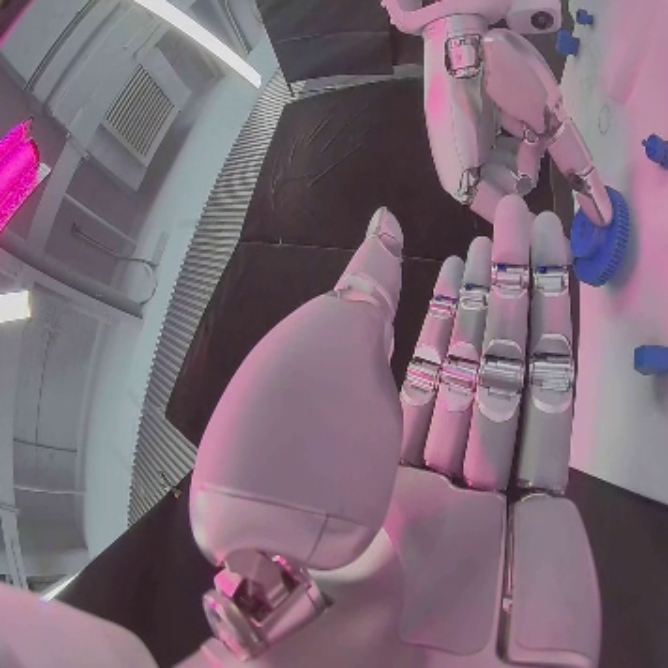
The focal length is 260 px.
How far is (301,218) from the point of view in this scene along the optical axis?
1.000 m

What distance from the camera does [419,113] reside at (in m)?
0.832

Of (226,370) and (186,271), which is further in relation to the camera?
(186,271)

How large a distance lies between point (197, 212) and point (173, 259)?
302mm

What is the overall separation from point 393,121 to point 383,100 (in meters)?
0.141

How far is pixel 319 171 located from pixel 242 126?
3.343 feet

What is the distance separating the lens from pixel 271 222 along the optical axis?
3.566ft

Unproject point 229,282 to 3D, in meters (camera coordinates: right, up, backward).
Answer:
(-0.488, 0.186, -1.133)

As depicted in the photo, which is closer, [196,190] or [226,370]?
[226,370]

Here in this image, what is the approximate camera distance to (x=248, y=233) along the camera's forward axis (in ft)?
3.782

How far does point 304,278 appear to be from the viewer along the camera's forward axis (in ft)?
3.061

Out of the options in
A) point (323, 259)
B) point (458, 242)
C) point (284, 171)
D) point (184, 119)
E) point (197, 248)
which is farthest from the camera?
point (184, 119)

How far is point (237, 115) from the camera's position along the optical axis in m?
1.633

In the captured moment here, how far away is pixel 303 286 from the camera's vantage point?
3.047 feet

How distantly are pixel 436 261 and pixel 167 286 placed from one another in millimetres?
1625

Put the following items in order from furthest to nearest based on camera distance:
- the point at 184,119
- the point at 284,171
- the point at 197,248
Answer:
the point at 184,119
the point at 197,248
the point at 284,171

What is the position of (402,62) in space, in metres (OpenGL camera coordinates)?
(0.292, 1.047, -0.917)

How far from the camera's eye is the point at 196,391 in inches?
41.31

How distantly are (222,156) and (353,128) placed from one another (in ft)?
3.599

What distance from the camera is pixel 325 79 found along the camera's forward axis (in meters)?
1.153

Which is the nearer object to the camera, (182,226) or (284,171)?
(284,171)

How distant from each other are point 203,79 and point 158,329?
2.101m

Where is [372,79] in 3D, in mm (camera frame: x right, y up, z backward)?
(155, 1001, -995)
